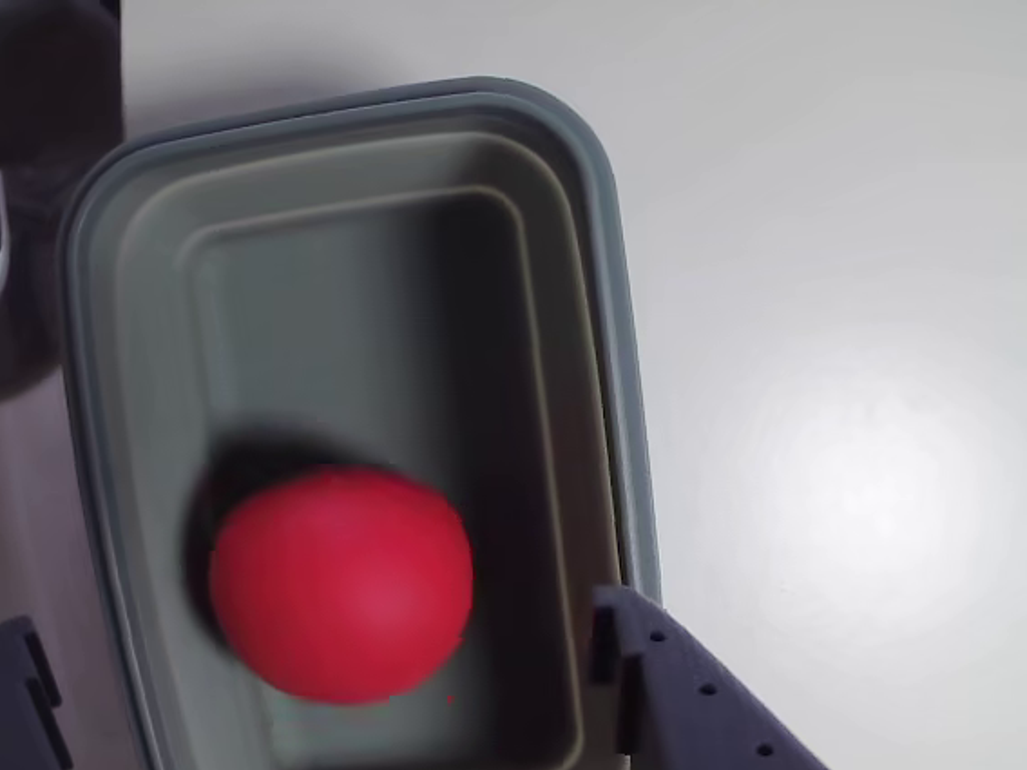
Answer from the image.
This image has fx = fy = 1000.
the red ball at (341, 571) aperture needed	0.059 metres
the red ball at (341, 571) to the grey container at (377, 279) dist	0.086 metres
